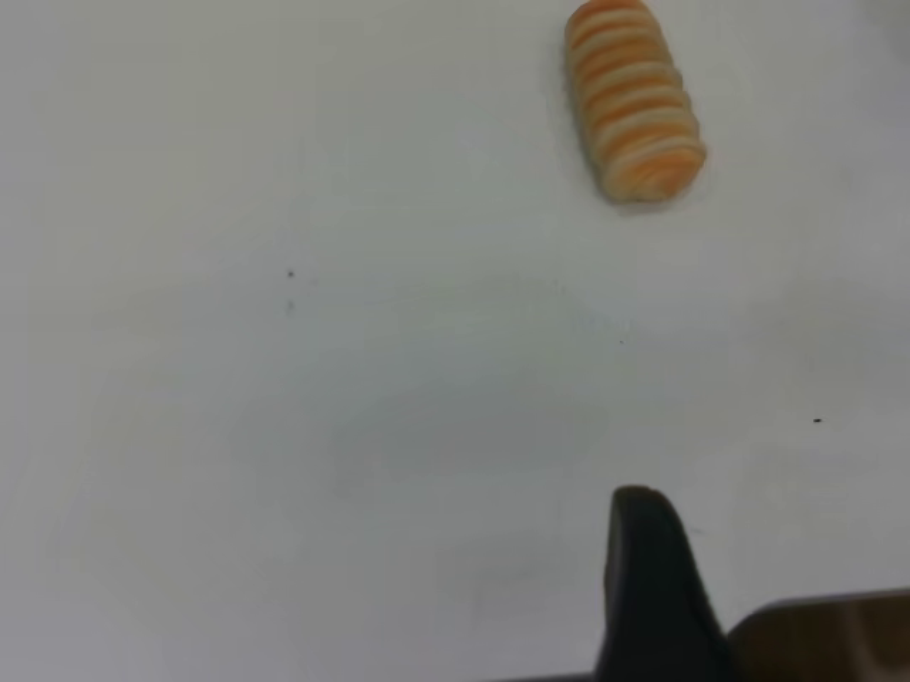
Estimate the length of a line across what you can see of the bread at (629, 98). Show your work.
Real span ≈ 6.3 cm
Edges: (580, 117), (682, 79)
Apparent span = √((682 - 580)² + (117 - 79)²) = 109 px
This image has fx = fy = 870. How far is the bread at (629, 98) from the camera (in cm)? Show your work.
Distance = focal length · real span / apparent span = 870 · 6.3 / 109 = 50.3 cm
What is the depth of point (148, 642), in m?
0.42
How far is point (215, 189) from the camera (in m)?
0.54
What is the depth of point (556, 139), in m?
0.55
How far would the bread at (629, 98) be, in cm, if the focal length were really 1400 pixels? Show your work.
Distance = focal length · real span / apparent span = 1400 · 6.3 / 109 = 80.9 cm
